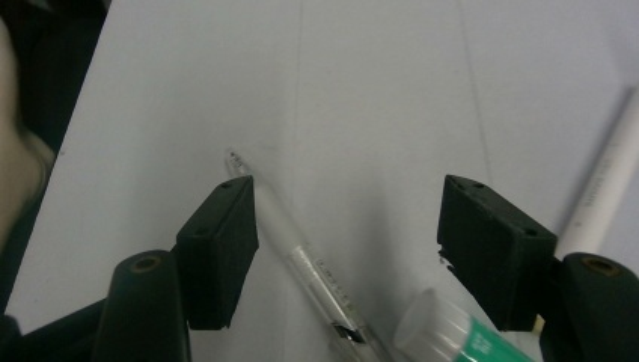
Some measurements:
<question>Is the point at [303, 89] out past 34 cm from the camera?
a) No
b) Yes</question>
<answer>a</answer>
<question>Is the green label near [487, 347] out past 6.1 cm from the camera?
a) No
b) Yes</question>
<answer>b</answer>
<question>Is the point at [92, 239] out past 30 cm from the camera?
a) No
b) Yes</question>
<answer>a</answer>
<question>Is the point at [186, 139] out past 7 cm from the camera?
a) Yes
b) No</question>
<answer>a</answer>
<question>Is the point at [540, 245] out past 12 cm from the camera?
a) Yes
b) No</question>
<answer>b</answer>
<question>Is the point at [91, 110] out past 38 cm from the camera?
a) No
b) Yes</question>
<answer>a</answer>
